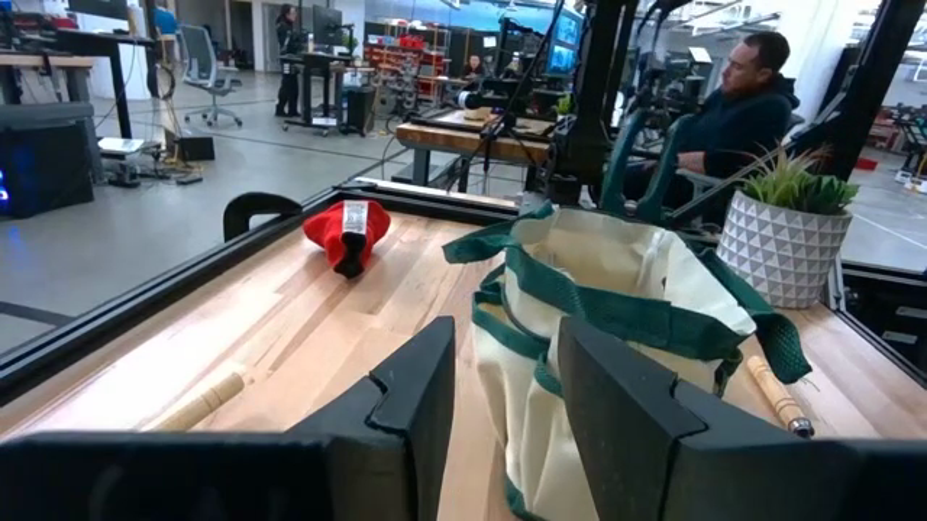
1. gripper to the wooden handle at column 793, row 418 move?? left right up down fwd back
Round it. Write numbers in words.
Right twenty-five centimetres, down nineteen centimetres and forward twenty-one centimetres
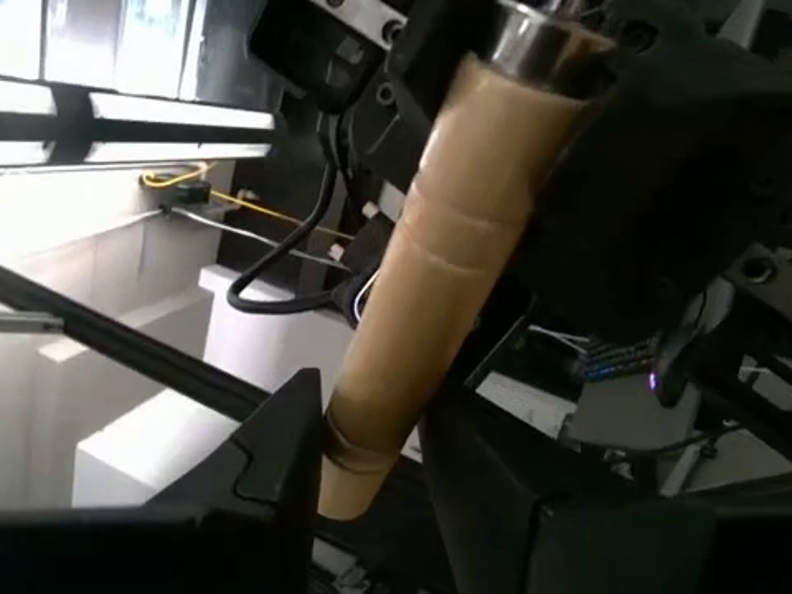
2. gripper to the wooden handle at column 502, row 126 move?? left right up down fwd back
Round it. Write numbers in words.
Right one centimetre, up five centimetres and back two centimetres
